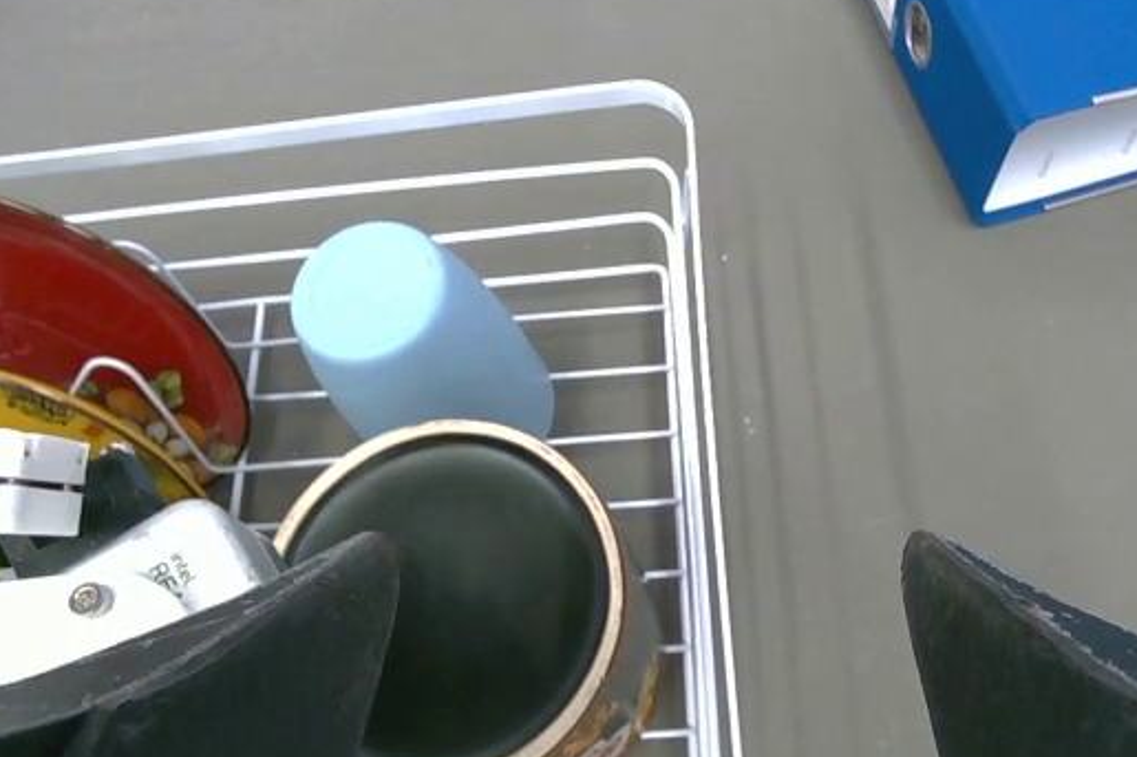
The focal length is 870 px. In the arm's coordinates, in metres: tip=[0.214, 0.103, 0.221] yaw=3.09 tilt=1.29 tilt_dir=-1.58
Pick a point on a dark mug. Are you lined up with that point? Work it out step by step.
Dark mug: pixel (477, 638)
Where the gripper would land if lowered straight down: (717, 694)
Offset right in the picture ≈ -0.057 m
Offset up in the picture ≈ 0.001 m
Picture right, in the arm's axes = (cos(yaw), sin(yaw)) = (cos(3.09), sin(3.09)) = (-0.999, 0.052)
Picture up, in the arm's axes = (-sin(yaw), cos(yaw)) = (-0.052, -0.999)
Move = offset right × picture right + offset up × picture up = -0.057 × (-0.999, 0.052) + 0.001 × (-0.052, -0.999) = (0.057, -0.004) m
New position = tip + move = (0.214, 0.103) + (0.057, -0.004) = (0.271, 0.099) m
Distance to move = √(0.057² + (-0.004)²) = 0.057 m
Lined up (within 0.02 m)? 0.057 ≥ 0.02, so no
